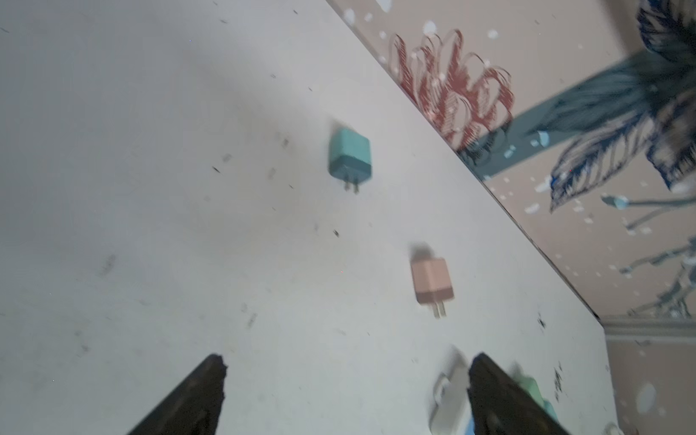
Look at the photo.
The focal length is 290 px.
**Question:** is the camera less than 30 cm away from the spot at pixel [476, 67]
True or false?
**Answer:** False.

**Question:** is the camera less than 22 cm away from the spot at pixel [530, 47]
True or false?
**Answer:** False.

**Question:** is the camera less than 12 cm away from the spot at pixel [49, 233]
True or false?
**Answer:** False.

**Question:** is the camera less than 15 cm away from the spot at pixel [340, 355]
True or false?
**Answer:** False.

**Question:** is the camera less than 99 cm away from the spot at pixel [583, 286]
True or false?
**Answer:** True.

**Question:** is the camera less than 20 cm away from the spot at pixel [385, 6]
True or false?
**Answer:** False.

